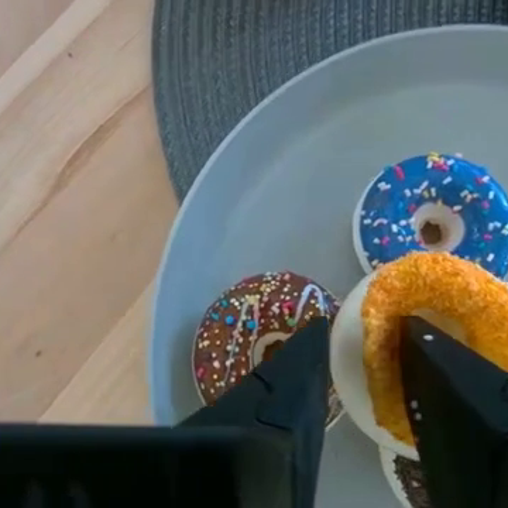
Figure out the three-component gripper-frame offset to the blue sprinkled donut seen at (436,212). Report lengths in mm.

26 millimeters right, 23 millimeters up and 32 millimeters forward, relative to the hand.

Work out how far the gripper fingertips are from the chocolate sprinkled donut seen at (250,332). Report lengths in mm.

29 millimeters away.

